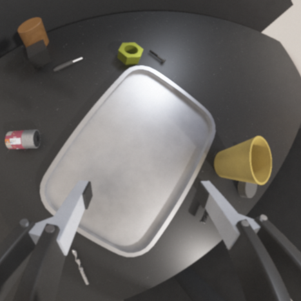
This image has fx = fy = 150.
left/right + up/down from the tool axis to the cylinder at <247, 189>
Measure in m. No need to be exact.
0.21 m right, 0.08 m down
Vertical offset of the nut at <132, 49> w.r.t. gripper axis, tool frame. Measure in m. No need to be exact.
0.16 m up
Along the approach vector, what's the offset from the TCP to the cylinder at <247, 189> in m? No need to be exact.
0.10 m
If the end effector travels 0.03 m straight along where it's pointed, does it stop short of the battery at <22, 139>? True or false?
True
